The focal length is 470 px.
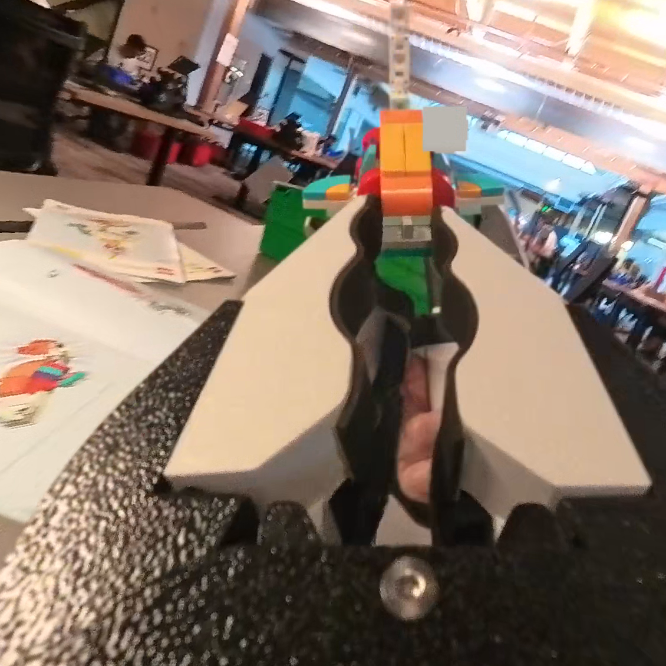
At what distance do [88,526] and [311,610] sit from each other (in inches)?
1.24

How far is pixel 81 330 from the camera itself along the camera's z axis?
33.9cm

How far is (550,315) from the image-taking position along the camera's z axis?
0.087 metres

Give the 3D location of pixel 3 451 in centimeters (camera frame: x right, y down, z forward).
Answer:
(-13.6, 4.5, 23.6)

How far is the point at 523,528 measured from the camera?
6.0 cm

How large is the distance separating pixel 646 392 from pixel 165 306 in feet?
1.153

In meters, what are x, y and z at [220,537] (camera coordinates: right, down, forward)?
(-0.013, 0.023, 0.065)

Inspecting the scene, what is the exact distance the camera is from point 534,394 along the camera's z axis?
74 millimetres

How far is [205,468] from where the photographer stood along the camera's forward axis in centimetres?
7.2

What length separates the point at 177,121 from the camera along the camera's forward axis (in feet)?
10.353

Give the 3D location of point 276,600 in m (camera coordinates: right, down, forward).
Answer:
(-0.005, 0.026, 0.055)

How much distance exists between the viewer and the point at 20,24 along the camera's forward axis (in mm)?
1692

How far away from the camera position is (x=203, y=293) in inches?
19.00

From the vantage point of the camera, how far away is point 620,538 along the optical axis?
0.058 meters
